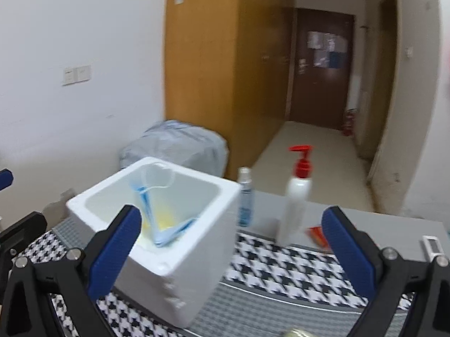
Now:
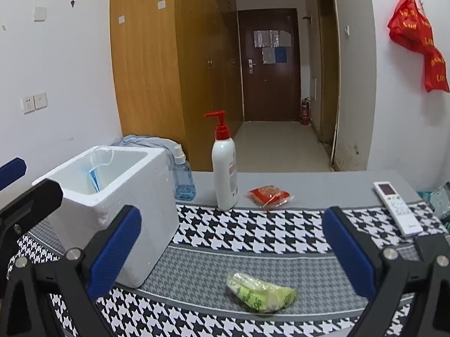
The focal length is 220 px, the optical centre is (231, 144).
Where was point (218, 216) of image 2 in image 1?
[276, 253]
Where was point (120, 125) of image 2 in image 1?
[163, 109]
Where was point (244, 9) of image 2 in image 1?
[303, 7]
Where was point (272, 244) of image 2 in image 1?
[327, 294]
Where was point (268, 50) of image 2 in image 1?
[321, 53]
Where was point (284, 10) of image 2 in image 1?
[343, 15]
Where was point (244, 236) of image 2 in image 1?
[301, 281]
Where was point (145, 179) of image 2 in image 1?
[219, 226]
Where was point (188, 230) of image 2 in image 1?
[243, 265]
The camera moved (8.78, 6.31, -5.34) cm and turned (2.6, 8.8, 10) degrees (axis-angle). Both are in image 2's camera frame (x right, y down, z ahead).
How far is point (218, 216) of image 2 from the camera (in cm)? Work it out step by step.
Match in image 1: (276, 253)
Lens distortion: too large to triangulate
Estimated depth ≈ 42.4 cm
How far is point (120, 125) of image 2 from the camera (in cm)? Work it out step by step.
Match in image 1: (163, 109)
Lens distortion: too large to triangulate
Estimated depth ≈ 164.1 cm
